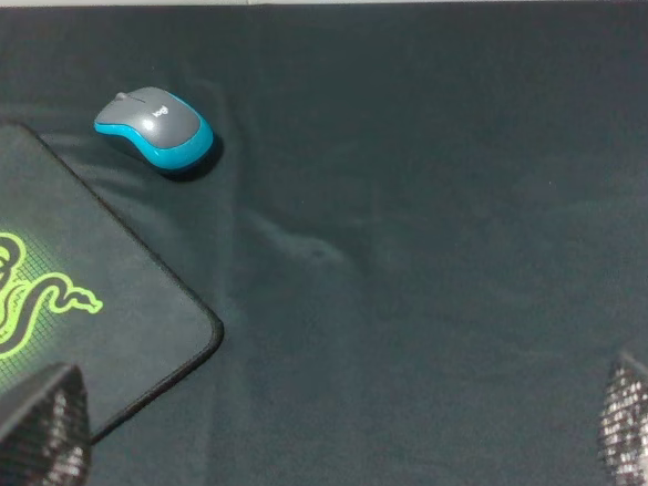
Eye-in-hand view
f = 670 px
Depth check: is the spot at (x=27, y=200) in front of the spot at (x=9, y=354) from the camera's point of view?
nope
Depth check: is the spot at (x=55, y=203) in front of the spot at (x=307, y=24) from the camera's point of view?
yep
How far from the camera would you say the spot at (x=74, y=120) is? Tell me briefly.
The distance between the lens and the spot at (x=74, y=120) is 530 millimetres.
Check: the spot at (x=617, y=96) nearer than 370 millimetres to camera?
nope
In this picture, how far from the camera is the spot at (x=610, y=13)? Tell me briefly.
Relative to the camera, the spot at (x=610, y=13) sits at a depth of 604 millimetres.
